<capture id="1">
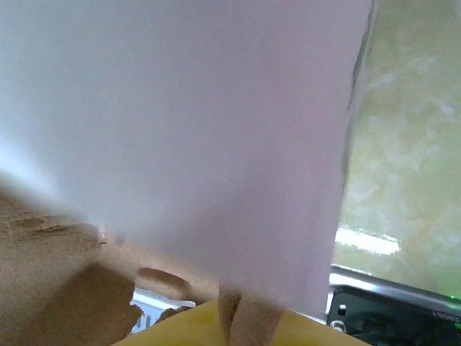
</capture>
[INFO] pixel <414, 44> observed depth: 28.3 cm
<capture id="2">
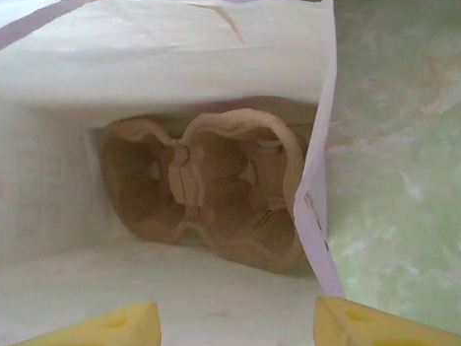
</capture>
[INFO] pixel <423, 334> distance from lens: 7.1 cm
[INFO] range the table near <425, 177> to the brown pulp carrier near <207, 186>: 19.1 cm
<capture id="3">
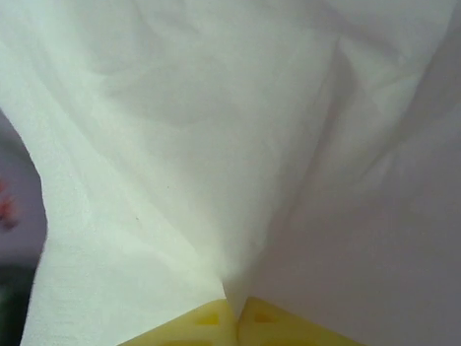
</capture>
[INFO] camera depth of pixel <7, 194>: 86.4 cm
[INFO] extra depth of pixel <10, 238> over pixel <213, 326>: 76.6 cm
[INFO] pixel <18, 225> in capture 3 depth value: 86.4 cm
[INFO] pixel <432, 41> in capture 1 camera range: 28.0 cm
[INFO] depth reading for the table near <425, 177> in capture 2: 32.8 cm
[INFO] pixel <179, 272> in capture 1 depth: 12.5 cm
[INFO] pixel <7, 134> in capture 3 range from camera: 86.3 cm
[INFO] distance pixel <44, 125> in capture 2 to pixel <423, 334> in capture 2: 27.3 cm
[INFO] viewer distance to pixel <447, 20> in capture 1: 27.4 cm
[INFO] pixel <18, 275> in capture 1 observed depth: 11.4 cm
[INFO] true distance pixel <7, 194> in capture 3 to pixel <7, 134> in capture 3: 13.7 cm
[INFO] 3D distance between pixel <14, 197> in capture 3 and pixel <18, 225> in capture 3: 6.5 cm
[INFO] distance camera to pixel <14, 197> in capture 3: 87.4 cm
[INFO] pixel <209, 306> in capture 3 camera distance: 8.5 cm
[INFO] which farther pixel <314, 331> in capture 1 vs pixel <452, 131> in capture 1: pixel <452, 131> in capture 1
